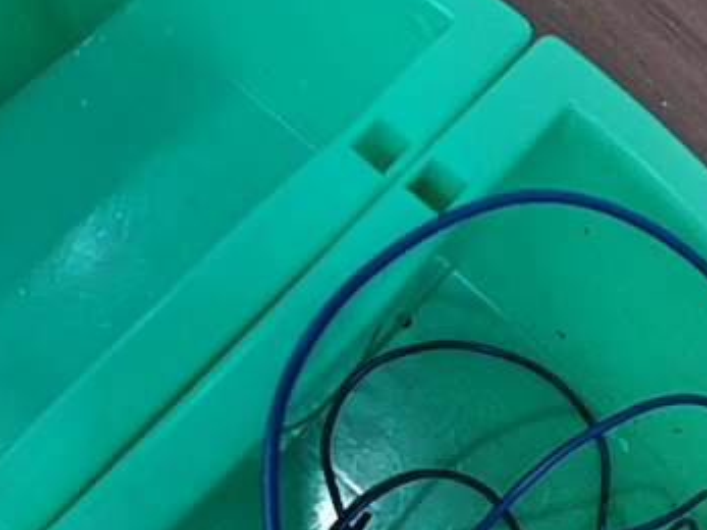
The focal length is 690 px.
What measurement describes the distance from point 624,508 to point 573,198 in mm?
95

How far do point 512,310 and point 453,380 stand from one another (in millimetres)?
22

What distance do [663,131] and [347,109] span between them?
71 mm

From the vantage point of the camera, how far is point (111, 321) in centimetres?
15.8

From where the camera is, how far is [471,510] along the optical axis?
0.15 m

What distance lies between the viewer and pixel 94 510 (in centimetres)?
7.5

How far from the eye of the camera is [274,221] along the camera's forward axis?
0.09 meters

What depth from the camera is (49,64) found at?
6.98 inches

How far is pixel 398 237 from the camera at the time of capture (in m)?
0.09

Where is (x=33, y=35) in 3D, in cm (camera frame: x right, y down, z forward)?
(-8.4, -6.2, 16.4)

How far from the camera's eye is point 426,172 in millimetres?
93

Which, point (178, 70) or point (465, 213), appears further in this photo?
point (178, 70)

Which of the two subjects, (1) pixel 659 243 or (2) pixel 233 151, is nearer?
(1) pixel 659 243

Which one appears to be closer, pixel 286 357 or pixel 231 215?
pixel 286 357

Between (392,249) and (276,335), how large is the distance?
1.8 cm

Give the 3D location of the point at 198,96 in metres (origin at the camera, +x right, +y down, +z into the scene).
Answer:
(-0.041, -0.045, 0.178)

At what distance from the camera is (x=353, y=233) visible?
0.09 metres

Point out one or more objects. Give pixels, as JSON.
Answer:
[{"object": "separate thin dark-blue wire", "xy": [538, 488]}]
